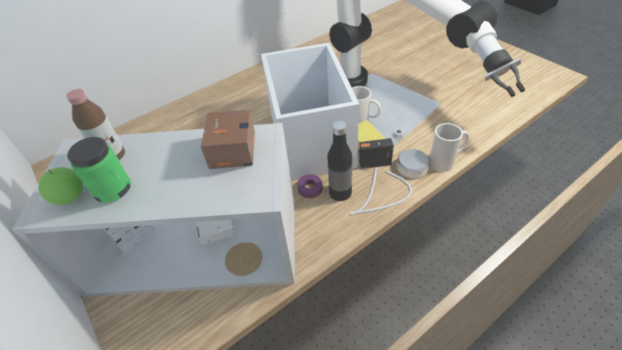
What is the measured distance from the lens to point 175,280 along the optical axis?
35.01 inches

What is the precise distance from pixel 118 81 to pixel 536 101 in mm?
1303

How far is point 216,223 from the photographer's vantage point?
0.952m

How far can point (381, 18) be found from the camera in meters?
1.689

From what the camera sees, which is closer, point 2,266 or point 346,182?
point 2,266

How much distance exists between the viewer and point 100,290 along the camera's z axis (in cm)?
88.4

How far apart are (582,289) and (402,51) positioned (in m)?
1.114

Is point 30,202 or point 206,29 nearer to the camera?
point 30,202

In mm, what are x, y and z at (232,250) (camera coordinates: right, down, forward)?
(-184, 176, 928)

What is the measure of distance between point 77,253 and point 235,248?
0.335 m

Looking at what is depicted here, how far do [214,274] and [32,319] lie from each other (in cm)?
36.7

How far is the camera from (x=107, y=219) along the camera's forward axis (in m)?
0.701

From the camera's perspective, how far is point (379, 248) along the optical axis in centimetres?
165.7

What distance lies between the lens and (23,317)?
0.555m

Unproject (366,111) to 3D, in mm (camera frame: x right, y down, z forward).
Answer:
(165, -190, 1191)

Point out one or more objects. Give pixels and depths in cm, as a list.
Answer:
- mug [446, 148]: 101.3 cm
- bottle [93, 121]: 72.5 cm
- box [228, 139]: 73.2 cm
- can [413, 163]: 105.7 cm

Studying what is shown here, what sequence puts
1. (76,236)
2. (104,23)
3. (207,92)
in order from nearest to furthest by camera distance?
(76,236) < (104,23) < (207,92)

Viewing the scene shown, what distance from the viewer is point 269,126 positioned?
0.844 meters
